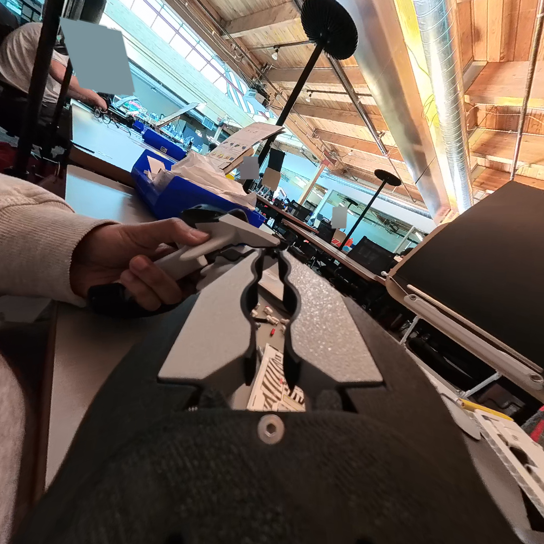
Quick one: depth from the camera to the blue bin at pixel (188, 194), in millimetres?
478
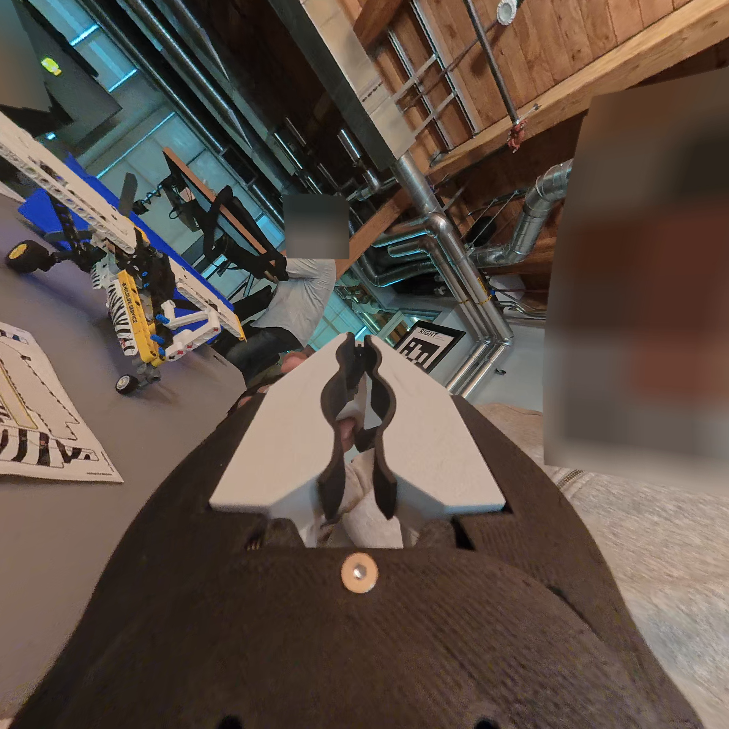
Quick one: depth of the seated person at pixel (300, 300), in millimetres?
2117
